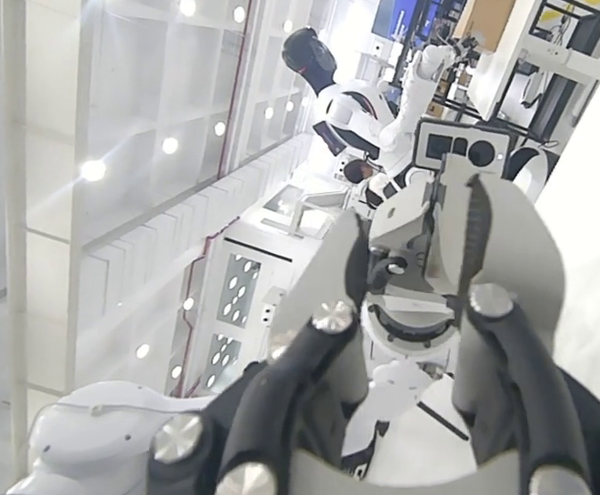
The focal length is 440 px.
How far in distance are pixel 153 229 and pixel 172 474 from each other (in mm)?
5076

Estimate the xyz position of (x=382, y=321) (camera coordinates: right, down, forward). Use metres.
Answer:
(0.062, 0.051, 0.287)

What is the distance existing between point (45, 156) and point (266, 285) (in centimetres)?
283.2

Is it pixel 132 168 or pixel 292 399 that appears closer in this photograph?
pixel 292 399

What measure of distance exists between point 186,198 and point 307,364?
549.5cm

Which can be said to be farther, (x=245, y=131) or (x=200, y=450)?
(x=245, y=131)

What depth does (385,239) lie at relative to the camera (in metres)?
0.182

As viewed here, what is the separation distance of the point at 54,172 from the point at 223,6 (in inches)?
103.32

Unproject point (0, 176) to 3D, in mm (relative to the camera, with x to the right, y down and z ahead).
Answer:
(-2156, -568, 3851)

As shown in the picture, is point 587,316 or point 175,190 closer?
point 587,316

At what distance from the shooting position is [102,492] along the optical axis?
1.735 ft

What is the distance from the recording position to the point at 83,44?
3.335m

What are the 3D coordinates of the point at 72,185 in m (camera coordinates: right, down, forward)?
(-1.649, -0.510, 3.758)

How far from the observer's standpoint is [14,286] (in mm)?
4074

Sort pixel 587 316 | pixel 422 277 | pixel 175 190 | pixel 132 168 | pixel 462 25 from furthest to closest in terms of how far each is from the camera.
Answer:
pixel 175 190, pixel 132 168, pixel 462 25, pixel 587 316, pixel 422 277

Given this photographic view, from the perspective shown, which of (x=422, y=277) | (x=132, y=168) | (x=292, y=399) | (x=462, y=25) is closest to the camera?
(x=292, y=399)

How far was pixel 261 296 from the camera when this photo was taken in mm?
5819

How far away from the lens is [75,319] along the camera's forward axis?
434.5 centimetres

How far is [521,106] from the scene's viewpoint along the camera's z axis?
250.0 centimetres

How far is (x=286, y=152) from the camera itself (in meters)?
5.753

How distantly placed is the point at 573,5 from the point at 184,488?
240.4cm

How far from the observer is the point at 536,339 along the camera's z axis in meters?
0.071

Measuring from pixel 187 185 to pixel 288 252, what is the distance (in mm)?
1472
